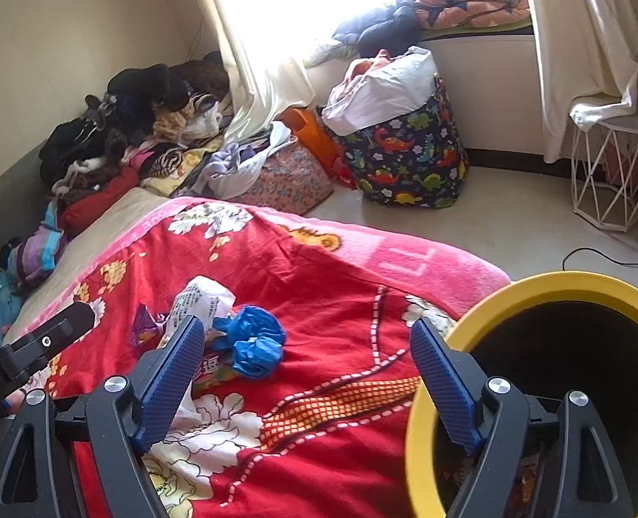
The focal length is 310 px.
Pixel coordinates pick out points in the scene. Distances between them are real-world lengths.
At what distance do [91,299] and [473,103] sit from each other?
1.524m

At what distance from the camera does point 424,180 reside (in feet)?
3.714

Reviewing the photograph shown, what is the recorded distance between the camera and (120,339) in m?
0.366

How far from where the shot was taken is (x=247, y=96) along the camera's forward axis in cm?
155.5

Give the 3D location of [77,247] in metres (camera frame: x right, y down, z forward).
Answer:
(-1.016, -0.033, 1.017)

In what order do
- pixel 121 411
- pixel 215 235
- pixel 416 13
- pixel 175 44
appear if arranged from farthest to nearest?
1. pixel 175 44
2. pixel 416 13
3. pixel 215 235
4. pixel 121 411

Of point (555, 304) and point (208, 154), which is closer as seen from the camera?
point (555, 304)

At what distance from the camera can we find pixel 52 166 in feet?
3.989

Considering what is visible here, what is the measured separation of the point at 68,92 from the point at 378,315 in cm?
257.2

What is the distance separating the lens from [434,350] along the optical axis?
98 mm

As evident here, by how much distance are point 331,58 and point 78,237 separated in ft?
5.214

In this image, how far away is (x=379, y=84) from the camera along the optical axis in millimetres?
935

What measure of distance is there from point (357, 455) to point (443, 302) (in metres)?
0.170

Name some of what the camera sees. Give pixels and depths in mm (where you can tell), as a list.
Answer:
- yellow-rimmed bin (556, 292): 218 mm
- cable (613, 260)
- white wrapper (204, 303): 281 mm

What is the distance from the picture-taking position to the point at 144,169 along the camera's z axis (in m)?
1.492

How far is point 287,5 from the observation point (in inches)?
54.05

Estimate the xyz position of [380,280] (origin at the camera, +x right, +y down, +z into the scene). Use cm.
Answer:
(6.4, 2.2, 31.9)

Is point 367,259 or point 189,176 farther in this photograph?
point 189,176
